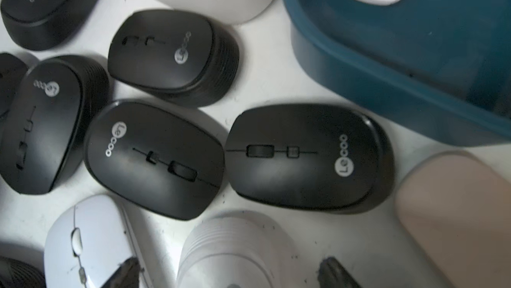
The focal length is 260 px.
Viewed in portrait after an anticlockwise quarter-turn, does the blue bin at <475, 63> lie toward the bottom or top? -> Top
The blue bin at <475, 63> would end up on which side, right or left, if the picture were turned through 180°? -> Left
